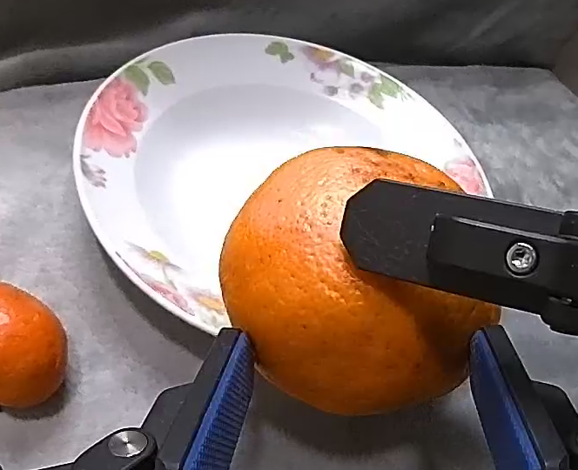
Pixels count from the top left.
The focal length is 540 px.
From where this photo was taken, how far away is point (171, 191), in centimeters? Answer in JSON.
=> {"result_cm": 21.6}
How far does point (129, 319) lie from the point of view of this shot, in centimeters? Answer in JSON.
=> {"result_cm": 18.5}
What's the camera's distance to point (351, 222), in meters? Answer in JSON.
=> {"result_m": 0.105}
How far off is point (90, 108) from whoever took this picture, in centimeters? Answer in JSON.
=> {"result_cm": 20.2}
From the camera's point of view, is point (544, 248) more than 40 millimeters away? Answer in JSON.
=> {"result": true}
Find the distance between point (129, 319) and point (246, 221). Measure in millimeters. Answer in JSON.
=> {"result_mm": 83}
